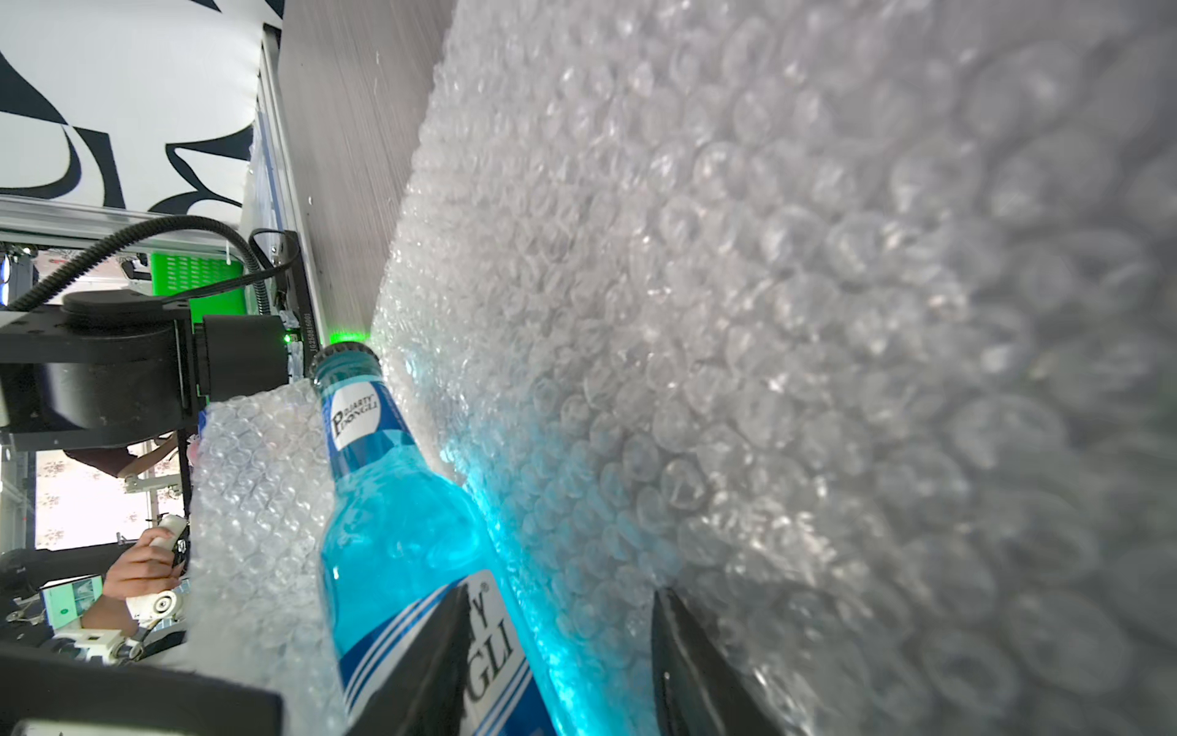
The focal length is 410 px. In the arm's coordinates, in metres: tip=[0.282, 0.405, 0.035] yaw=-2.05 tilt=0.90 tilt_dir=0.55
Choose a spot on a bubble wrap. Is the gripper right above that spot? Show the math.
Bubble wrap: pixel (774, 325)
Going straight down, the gripper lands at: (620, 577)
Gap right in the image ≈ 0.038 m
Gap up in the image ≈ 0.059 m
Image right, in the arm's axes = (cos(yaw), sin(yaw)) = (cos(-2.05), sin(-2.05)) = (-0.461, -0.887)
Image up, in the arm's axes = (-sin(yaw), cos(yaw)) = (0.887, -0.461)
Move = gap right × image right + gap up × image up = 0.038 × (-0.461, -0.887) + 0.059 × (0.887, -0.461) = (0.035, -0.061) m
Goal = tip + move = (0.282, 0.405) + (0.035, -0.061) = (0.317, 0.344) m
Length of the move = √(0.035² + (-0.061)²) = 0.070 m
Lined up (within 0.02 m)? 0.070 ≥ 0.02, so no
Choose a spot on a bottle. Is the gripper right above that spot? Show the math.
Bottle: pixel (406, 543)
Going straight down, the gripper lands at: (620, 577)
Gap right in the image ≈ -0.054 m
Gap up in the image ≈ 0.001 m
Image right, in the arm's axes = (cos(yaw), sin(yaw)) = (cos(-2.05), sin(-2.05)) = (-0.461, -0.887)
Image up, in the arm's axes = (-sin(yaw), cos(yaw)) = (0.887, -0.461)
Move = gap right × image right + gap up × image up = -0.054 × (-0.461, -0.887) + 0.001 × (0.887, -0.461) = (0.026, 0.047) m
Goal = tip + move = (0.282, 0.405) + (0.026, 0.047) = (0.308, 0.452) m
Length of the move = √(0.026² + 0.047²) = 0.054 m
Lined up (within 0.02 m)? 0.054 ≥ 0.02, so no
